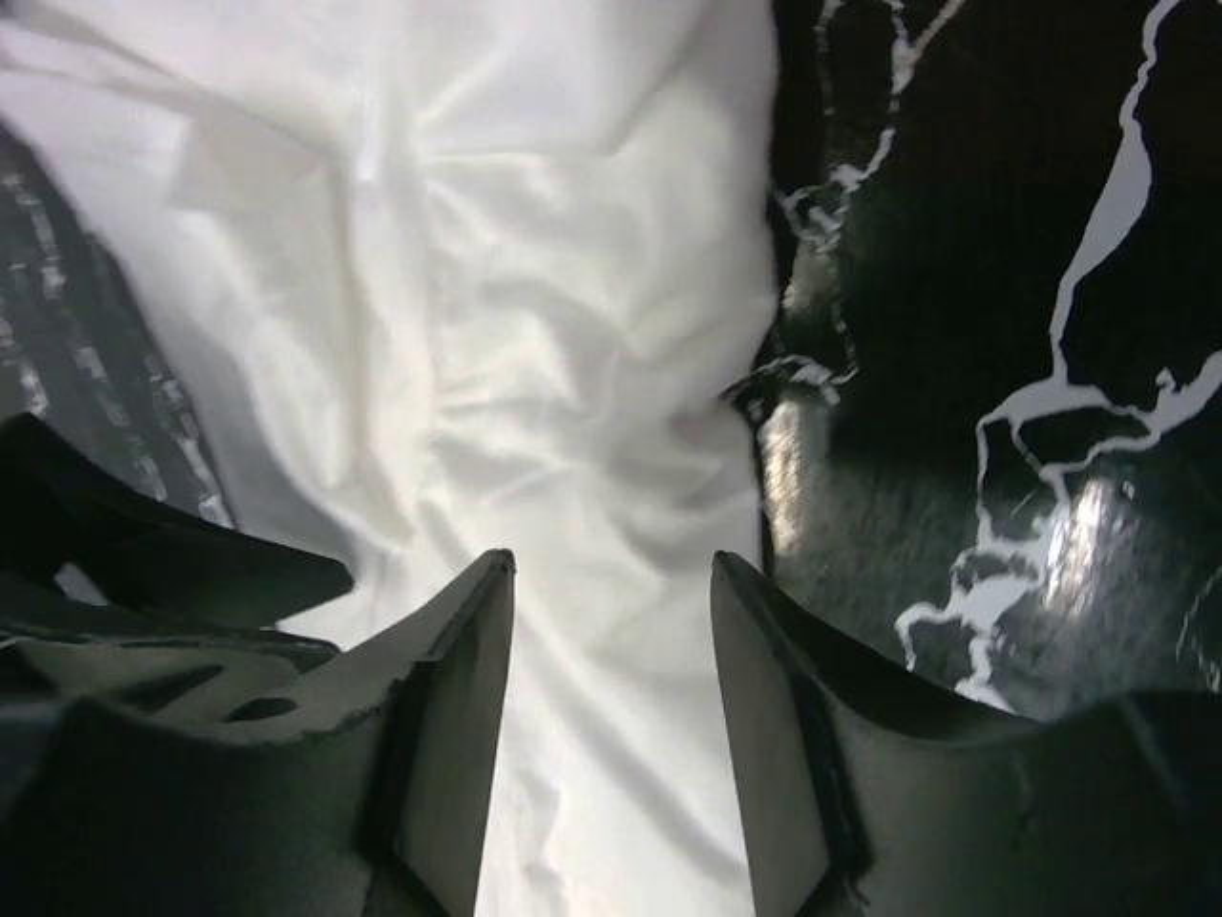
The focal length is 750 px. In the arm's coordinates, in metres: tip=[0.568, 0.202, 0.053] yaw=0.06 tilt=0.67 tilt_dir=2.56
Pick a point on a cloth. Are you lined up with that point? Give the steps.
Cloth: at (443, 247)
Going straight down, the gripper lands at: (673, 506)
Error right in the image ≈ -0.055 m
Error up in the image ≈ 0.052 m
Image right, in the arm's axes = (cos(yaw), sin(yaw)) = (cos(0.06), sin(0.06)) = (0.998, 0.060)
Image up, in the arm's axes = (-sin(yaw), cos(yaw)) = (-0.060, 0.998)
Move = error right × image right + error up × image up = -0.055 × (0.998, 0.060) + 0.052 × (-0.060, 0.998) = (-0.058, 0.049) m
Target = tip + move = (0.568, 0.202) + (-0.058, 0.049) = (0.510, 0.251) m
Distance to move = √((-0.058)² + 0.049²) = 0.076 m
Lined up (within 0.02 m)? 0.076 ≥ 0.02, so no
